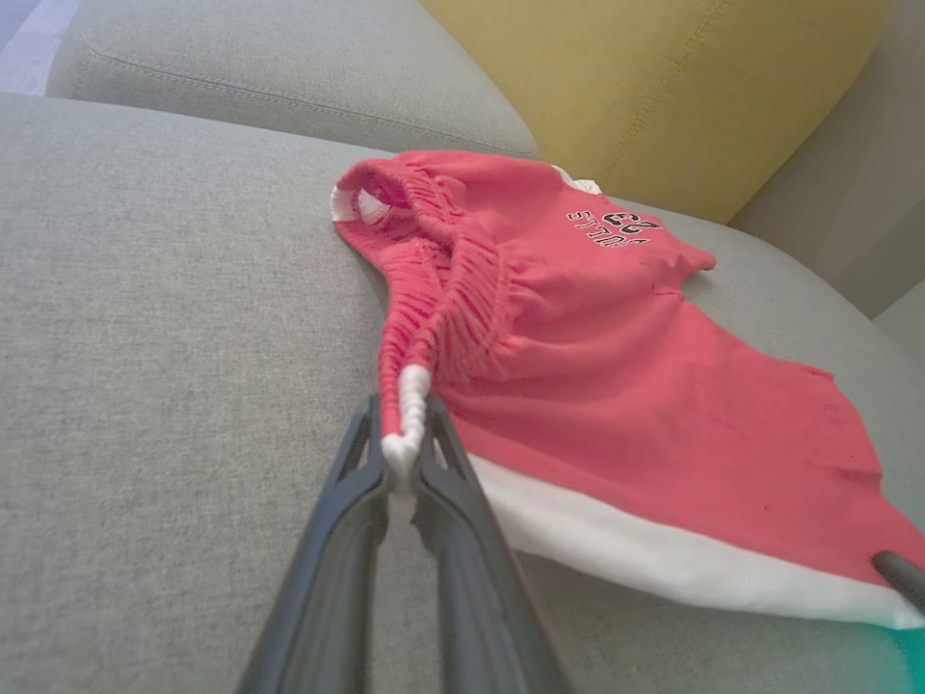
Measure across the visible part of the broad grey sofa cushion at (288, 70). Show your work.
Real size ≈ 54.5 cm
Edges: (56, 60), (487, 79)
Size in the image = √((487 − 56)² + (79 − 60)²) = 431 px
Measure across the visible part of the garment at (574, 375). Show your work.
Real size ≈ 29.2 cm
Edges: (343, 237), (872, 554)
Size in the image = √((872 − 343)² + (554 − 237)²) = 617 px
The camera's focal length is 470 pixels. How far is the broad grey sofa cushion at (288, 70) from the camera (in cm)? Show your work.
Distance = focal length × real size ÷ size in the image = 470 × 54.5 ÷ 431 = 59.4 cm
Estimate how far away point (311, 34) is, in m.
0.609
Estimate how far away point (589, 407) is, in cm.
19.3
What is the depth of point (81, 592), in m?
0.121
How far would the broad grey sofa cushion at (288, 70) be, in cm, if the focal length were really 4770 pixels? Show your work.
Distance = focal length × real size ÷ size in the image = 4770 × 54.5 ÷ 431 = 603.2 cm
